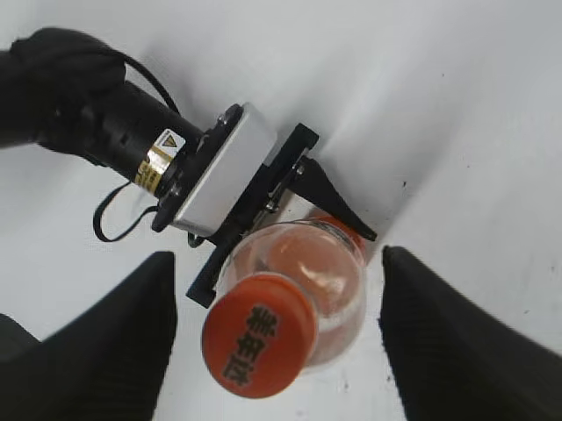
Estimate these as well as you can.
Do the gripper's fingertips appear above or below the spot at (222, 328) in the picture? Above
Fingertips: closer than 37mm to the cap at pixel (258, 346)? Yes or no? Yes
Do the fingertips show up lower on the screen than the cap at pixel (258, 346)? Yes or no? No
